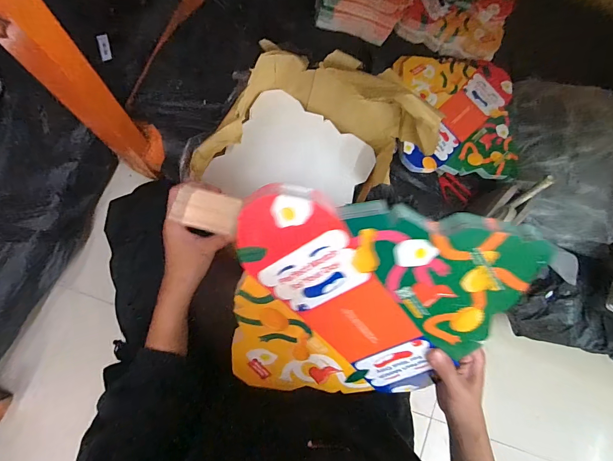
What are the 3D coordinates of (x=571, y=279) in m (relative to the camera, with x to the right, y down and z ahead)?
(0.545, 0.102, 0.678)

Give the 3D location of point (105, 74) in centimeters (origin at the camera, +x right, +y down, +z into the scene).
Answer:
(-38.4, -29.8, 67.6)

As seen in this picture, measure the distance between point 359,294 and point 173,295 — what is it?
217 millimetres

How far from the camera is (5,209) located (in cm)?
63.1

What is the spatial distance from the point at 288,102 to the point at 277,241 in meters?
0.434

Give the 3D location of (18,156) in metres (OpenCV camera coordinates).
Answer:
(-0.514, -0.131, 0.636)

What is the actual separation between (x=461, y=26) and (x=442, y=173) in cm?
35.0

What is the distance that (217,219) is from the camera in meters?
0.351

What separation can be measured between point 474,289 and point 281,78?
0.496 metres

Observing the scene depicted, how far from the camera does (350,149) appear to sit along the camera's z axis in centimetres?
63.1

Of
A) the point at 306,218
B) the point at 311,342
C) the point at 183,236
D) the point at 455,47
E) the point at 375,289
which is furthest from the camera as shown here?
the point at 455,47

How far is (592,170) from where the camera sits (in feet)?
2.287

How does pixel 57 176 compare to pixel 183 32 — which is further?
pixel 183 32

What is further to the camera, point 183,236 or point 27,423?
point 27,423

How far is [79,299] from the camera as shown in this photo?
79.3 cm

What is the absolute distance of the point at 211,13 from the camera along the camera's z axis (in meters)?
0.735

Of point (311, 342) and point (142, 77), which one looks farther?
point (142, 77)

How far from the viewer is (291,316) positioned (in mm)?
326

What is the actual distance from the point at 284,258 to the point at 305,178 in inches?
13.89

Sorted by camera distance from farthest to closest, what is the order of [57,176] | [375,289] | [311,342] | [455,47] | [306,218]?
[455,47] > [57,176] > [311,342] > [375,289] > [306,218]

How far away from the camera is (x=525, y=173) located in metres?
0.695

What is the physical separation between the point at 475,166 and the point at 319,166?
0.325 metres

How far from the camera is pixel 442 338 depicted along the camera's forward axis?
12.75 inches
